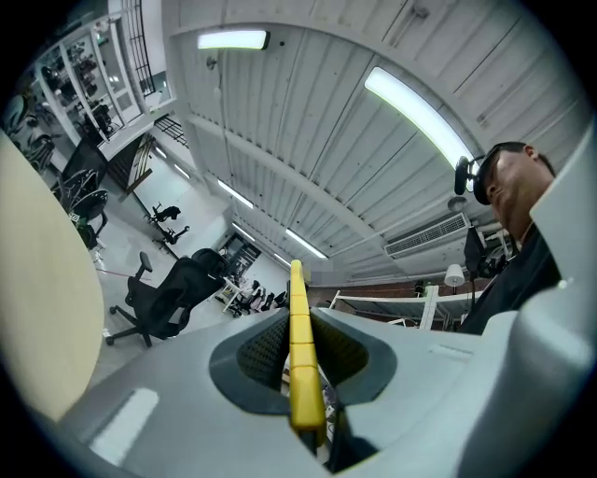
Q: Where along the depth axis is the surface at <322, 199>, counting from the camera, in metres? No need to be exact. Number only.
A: 2.2
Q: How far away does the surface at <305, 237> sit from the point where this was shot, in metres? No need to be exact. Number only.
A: 3.9
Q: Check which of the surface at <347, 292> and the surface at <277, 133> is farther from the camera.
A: surface at <347, 292>
